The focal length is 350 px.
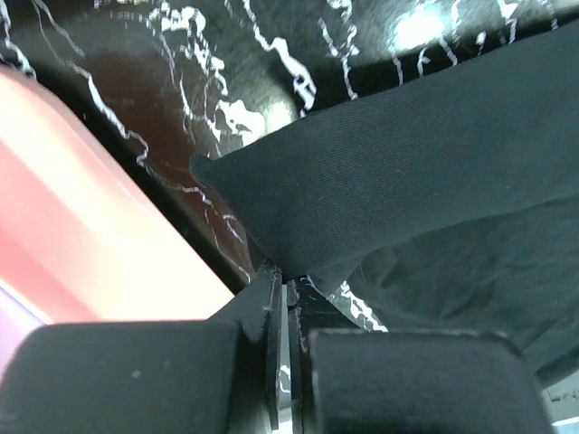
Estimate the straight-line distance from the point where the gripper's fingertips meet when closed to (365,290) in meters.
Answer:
0.201

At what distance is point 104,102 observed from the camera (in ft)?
0.896

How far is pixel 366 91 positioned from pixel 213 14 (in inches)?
4.71

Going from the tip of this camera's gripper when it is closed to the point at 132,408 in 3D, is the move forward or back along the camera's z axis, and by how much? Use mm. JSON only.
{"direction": "back", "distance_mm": 118}

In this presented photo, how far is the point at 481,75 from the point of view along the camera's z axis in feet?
0.694

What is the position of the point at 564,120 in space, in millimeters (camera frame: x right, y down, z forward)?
(177, -64, 225)

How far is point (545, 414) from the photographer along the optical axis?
2.9 cm

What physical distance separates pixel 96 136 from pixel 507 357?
0.321 m

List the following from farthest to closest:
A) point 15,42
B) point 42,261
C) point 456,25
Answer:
1. point 42,261
2. point 15,42
3. point 456,25

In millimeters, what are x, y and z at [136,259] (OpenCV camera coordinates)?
(-139, 35, 315)

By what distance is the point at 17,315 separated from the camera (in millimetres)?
332

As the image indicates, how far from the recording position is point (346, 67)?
0.249 meters

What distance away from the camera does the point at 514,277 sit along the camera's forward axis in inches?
12.46

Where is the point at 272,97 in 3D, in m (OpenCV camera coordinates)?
(-0.013, -0.092, 0.262)

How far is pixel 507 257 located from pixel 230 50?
0.938 ft

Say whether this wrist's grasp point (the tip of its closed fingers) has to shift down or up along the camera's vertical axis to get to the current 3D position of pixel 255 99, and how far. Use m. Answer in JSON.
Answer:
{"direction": "up", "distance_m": 0.110}

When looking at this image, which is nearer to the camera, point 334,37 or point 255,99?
point 334,37

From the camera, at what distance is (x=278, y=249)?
0.141m

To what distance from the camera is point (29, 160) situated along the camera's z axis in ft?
0.882

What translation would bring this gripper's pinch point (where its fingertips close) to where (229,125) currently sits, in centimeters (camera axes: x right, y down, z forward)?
(-4.6, -9.3, 12.5)

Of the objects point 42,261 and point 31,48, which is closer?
point 31,48

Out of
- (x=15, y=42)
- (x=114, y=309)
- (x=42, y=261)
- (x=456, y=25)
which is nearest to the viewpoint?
(x=456, y=25)

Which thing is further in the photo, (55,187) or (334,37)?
(55,187)

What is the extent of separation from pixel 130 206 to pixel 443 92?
0.244 meters

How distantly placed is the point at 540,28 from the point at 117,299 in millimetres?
405

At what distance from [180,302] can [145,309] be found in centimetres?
3.8

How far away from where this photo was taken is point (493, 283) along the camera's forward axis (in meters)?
0.321
